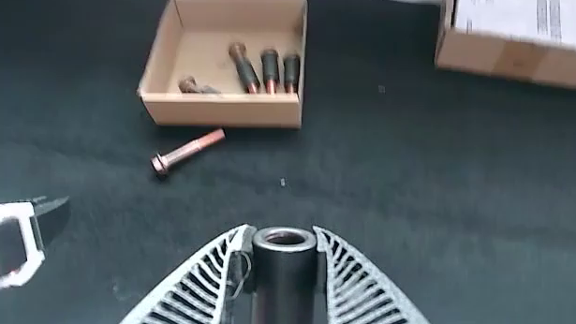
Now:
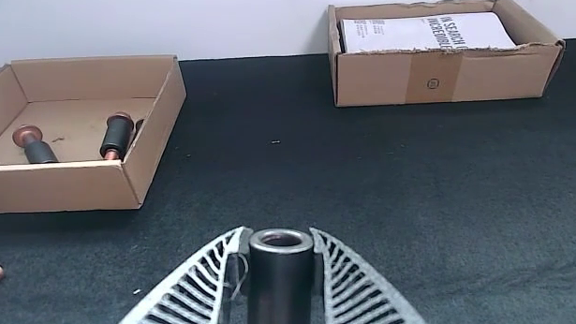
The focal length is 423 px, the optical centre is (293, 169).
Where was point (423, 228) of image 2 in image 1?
[467, 185]
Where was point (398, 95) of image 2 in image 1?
[487, 67]
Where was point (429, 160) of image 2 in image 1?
[491, 132]
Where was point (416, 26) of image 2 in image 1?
[524, 0]
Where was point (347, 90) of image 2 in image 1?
[445, 57]
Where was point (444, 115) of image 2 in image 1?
[519, 93]
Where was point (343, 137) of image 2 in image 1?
[430, 96]
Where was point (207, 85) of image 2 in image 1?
[330, 20]
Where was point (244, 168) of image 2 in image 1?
[350, 108]
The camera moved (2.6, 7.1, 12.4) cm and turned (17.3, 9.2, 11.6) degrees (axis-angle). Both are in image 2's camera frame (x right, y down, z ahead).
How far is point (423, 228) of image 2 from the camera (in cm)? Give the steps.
Same point in image 1: (467, 185)
Lens distortion: small
Corrected for the turn = (467, 185) rotated by (-17.3, -9.2, -11.6) degrees = (410, 284)
Shift in y = 284 - 228 = 56 px
Pixels from centre = 284 - 169 = 115 px
Depth = (focal length × move down - pixels from centre × move ahead) / shift = (423 × 7.1 - 115 × 12.4) / 56 = (3003.3 - 1426) / 56 = 1577.3 / 56 = 28.2 cm
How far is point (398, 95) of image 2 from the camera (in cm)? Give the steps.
Same point in image 1: (487, 67)
Lens distortion: small
Corrected for the turn = (487, 67) rotated by (-17.3, -9.2, -11.6) degrees = (395, 171)
Shift in y = 171 - 95 = 76 px
Pixels from centre = 171 - 169 = 2 px
Depth = (focal length × move down - pixels from centre × move ahead) / shift = (423 × 7.1 - 2 × 12.4) / 76 = (3003.3 - 24.8) / 76 = 2978.5 / 76 = 39.2 cm
